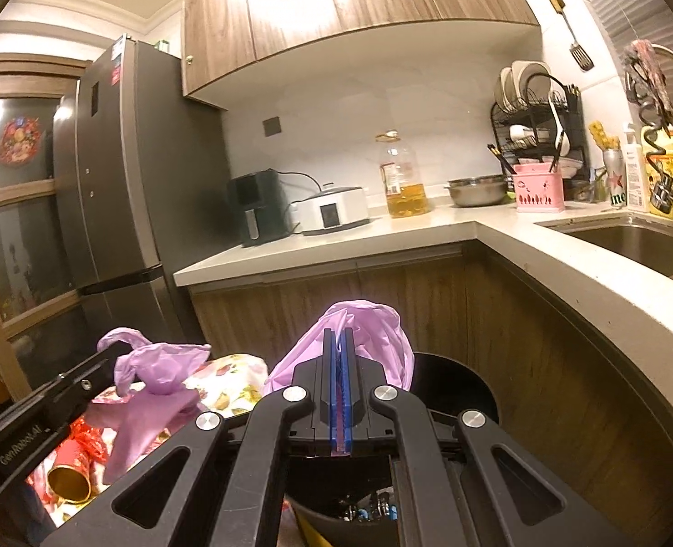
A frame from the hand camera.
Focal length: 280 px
Please determine whether the spot at pixel (x=363, y=398) is closer to the camera than the spot at pixel (x=239, y=170). (yes/no)
=> Yes.
Roughly how far is the spot at pixel (x=298, y=228) from the spot at pixel (x=269, y=348) in the actual scene? In cm, please.
=> 57.7
How far back from the spot at pixel (x=387, y=498) is the spot at pixel (x=281, y=44) along the optical axis? In cm, please.
=> 45.8
